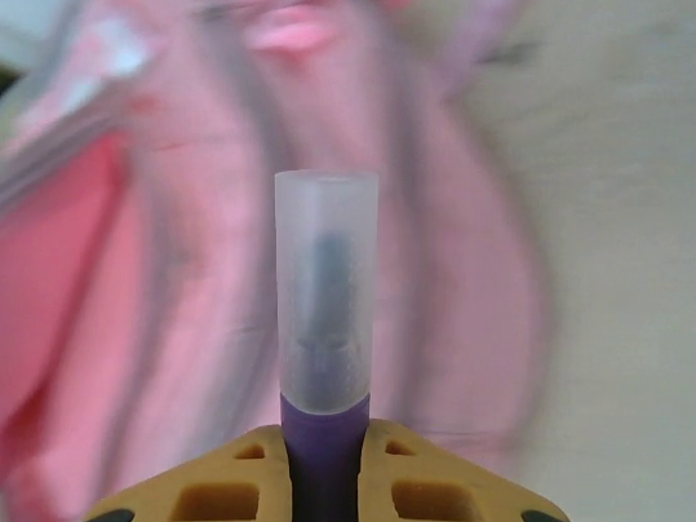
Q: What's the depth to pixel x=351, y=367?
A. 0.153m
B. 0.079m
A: B. 0.079m
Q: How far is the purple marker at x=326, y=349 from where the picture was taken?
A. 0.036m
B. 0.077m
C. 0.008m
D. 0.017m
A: B. 0.077m
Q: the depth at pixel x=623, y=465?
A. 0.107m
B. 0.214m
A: B. 0.214m
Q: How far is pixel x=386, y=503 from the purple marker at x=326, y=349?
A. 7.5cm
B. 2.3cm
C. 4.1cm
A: B. 2.3cm
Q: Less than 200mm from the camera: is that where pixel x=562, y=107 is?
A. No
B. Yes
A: A. No
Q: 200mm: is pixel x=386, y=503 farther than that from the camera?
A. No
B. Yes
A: A. No
